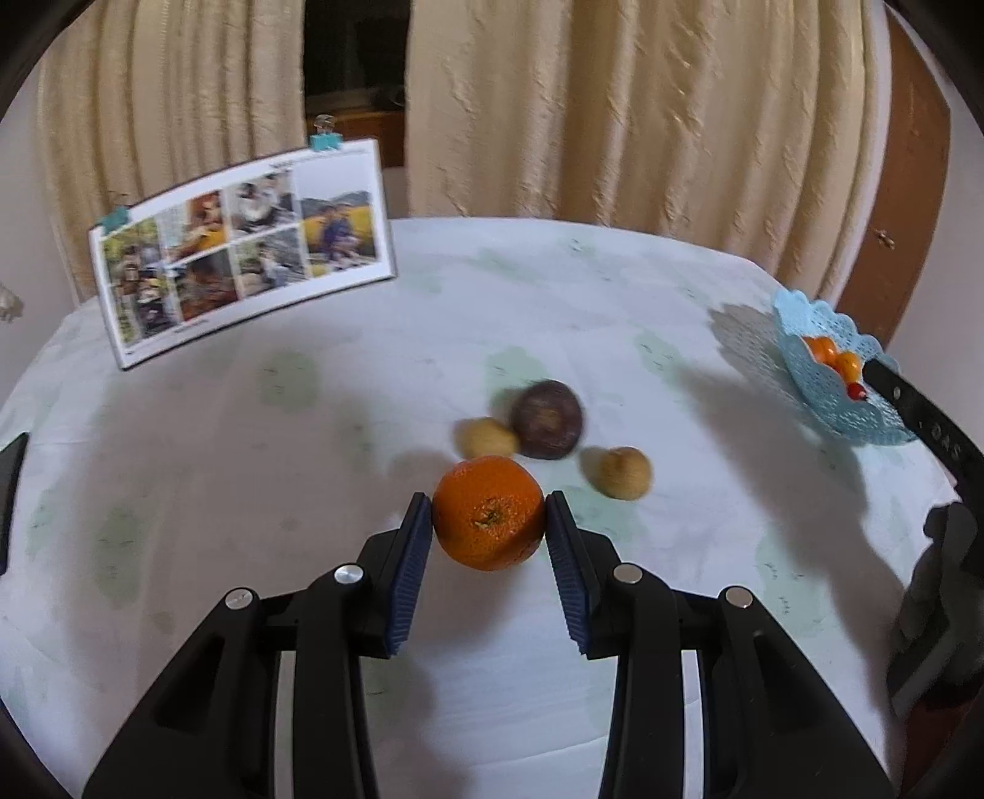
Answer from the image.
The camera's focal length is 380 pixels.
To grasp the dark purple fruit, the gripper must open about 3.8 centimeters.
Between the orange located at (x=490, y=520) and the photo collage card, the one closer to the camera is the orange.
